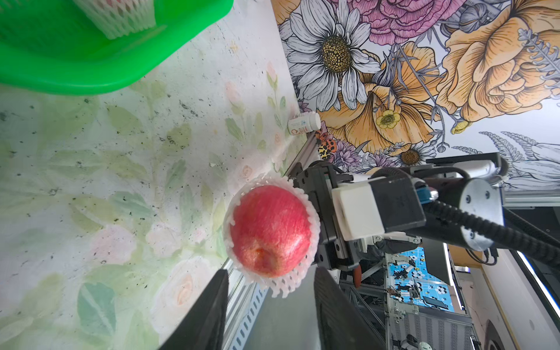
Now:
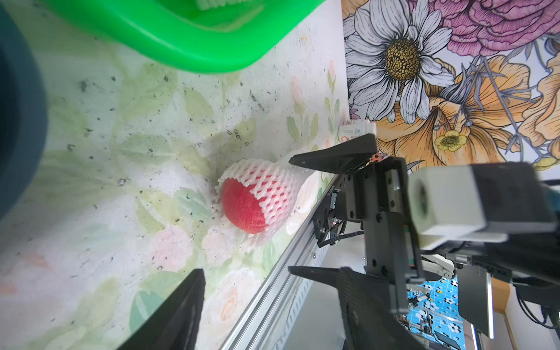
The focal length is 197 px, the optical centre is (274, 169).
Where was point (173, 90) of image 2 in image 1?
[96, 110]
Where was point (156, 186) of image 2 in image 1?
[89, 193]
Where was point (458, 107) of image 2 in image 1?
[388, 89]
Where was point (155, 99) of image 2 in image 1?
[77, 119]
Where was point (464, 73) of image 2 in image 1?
[387, 59]
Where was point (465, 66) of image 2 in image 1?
[386, 54]
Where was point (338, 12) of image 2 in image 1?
[271, 19]
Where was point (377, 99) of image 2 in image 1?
[323, 92]
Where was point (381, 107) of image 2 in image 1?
[328, 98]
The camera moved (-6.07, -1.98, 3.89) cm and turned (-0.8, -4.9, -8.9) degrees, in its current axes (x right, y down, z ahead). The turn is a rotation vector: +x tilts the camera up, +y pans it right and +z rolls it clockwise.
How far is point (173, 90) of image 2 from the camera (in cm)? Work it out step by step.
Match in image 1: (96, 110)
Lens distortion: small
Corrected for the turn = (96, 110) rotated by (0.8, 4.9, 8.9) degrees = (134, 87)
Shift in x = 134 - 173 = -39 px
Pixels from centre = 134 - 274 = -140 px
Depth = (focal length * move right - pixels from centre * move ahead) / shift = (197 * (-6.07) - (-140) * 3.89) / (-39) = (-1195.79 - (-544.6)) / (-39) = -651.19 / (-39) = 16.7 cm
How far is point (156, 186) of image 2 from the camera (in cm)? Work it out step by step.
Match in image 1: (89, 193)
Lens distortion: small
Corrected for the turn = (89, 193) rotated by (0.8, 4.9, 8.9) degrees = (117, 163)
Shift in x = 117 - 156 = -39 px
Pixels from centre = 117 - 274 = -157 px
Depth = (focal length * move right - pixels from centre * move ahead) / shift = (197 * (-6.07) - (-157) * 3.89) / (-39) = (-1195.79 - (-610.73)) / (-39) = -585.06 / (-39) = 15.0 cm
